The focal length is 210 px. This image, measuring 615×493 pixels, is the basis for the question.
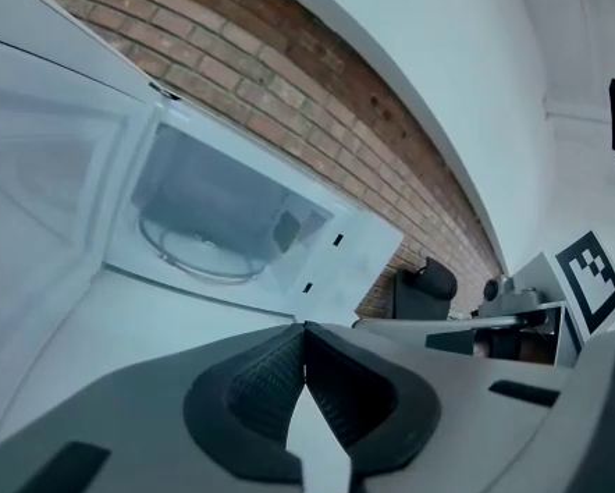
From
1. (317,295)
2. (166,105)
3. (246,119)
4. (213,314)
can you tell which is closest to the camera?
(166,105)

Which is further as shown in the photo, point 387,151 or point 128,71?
point 387,151

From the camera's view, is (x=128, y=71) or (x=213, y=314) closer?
(x=128, y=71)

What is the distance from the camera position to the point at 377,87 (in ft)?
1.87

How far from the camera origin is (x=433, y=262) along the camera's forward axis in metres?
0.96

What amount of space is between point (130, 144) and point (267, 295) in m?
0.30

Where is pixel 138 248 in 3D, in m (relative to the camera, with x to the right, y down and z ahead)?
(-0.236, 0.009, 0.246)

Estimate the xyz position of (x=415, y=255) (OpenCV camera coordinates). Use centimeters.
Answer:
(55.8, 5.6, 104.1)

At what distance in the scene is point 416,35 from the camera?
0.40 meters

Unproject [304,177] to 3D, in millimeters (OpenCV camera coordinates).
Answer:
(-4, -94, 275)

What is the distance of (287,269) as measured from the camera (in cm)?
38.0

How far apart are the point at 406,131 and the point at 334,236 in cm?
64.2

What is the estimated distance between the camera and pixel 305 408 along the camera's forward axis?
0.24 m

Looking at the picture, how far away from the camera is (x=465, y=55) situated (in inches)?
19.07

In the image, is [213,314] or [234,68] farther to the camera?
[234,68]

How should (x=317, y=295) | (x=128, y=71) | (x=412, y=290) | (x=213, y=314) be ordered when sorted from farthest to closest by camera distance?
(x=412, y=290), (x=317, y=295), (x=213, y=314), (x=128, y=71)

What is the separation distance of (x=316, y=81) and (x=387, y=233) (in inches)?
19.13

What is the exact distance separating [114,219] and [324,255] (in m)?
0.31

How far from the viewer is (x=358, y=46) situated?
0.43 metres

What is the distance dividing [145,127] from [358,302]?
427mm

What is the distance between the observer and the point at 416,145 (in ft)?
2.43

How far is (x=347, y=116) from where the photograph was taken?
579 millimetres

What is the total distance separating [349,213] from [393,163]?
0.54 metres
